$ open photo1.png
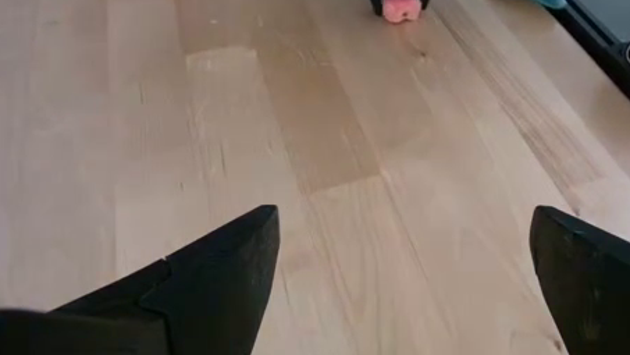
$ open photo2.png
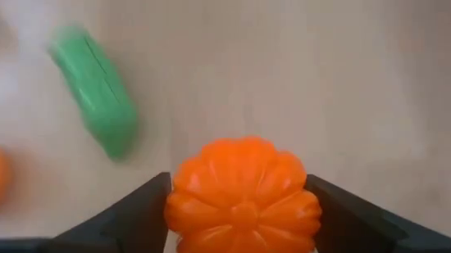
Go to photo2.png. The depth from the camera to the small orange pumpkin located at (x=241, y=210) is 8.1 centimeters.
